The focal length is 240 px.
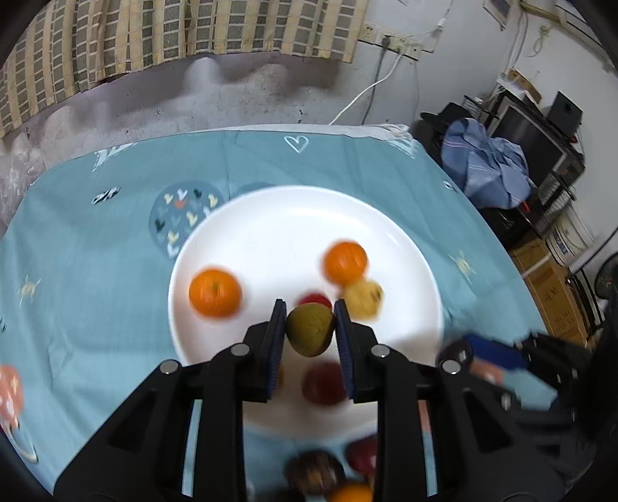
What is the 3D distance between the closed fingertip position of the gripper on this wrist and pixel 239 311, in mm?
97

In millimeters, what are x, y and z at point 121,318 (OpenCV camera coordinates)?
(-179, 70, 167)

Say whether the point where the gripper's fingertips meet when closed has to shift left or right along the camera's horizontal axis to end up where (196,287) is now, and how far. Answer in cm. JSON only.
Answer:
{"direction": "left", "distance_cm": 8.7}

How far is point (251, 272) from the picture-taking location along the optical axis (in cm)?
22.6

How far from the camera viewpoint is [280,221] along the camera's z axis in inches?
10.22

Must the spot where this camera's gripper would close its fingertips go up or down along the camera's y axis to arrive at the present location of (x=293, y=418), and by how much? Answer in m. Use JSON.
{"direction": "down", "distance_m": 0.095}

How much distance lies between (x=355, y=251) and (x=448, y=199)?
0.259 m

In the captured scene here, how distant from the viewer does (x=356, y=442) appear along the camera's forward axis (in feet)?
0.481

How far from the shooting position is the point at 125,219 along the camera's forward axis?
0.739 ft

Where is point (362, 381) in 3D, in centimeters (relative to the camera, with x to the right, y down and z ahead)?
(1.8, 4.4, 6.7)

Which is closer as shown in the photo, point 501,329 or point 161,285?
point 161,285

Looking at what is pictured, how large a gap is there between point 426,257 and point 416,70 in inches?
40.02

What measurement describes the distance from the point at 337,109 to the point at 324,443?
1052mm

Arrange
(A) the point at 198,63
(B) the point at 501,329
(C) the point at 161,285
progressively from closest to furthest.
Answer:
(C) the point at 161,285 < (B) the point at 501,329 < (A) the point at 198,63

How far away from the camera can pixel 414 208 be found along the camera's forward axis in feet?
1.071

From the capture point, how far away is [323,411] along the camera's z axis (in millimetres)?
154

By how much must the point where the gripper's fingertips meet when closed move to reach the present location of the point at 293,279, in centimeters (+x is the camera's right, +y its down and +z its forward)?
(-1.5, -0.1, 10.1)

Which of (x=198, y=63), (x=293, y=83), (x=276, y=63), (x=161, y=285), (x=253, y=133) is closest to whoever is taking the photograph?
(x=161, y=285)

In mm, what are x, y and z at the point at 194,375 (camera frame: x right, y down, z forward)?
(-41, 47, 69)

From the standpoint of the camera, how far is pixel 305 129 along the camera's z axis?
16.59 inches

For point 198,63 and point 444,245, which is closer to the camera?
point 444,245

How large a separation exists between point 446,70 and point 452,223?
1064 mm

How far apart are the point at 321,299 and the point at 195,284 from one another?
4.12 inches

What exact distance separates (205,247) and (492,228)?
0.981 m

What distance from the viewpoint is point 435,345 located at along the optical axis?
7.19 inches

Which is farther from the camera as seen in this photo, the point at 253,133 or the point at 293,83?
the point at 293,83

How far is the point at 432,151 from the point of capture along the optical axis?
3.195 ft
